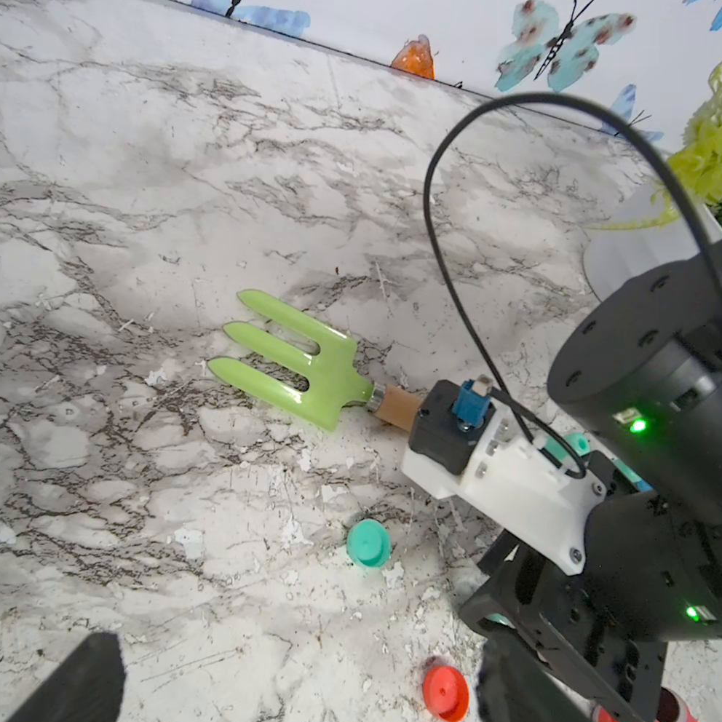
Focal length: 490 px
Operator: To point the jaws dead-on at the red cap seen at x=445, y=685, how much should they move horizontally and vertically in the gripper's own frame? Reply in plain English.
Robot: In gripper coordinates, pointing the fingers straight at the red cap seen at x=445, y=685 calls for a shift of 87 millimeters to the right and 191 millimeters down.
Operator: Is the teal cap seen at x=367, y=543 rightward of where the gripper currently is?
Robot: Yes.
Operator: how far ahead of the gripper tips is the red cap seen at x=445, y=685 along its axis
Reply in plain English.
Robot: The axial distance from the jaws to the red cap seen at x=445, y=685 is 115 millimeters.
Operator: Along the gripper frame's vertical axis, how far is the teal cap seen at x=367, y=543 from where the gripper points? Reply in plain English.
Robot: The gripper's vertical error to the teal cap seen at x=367, y=543, expressed in its own frame, is 132 millimeters down.
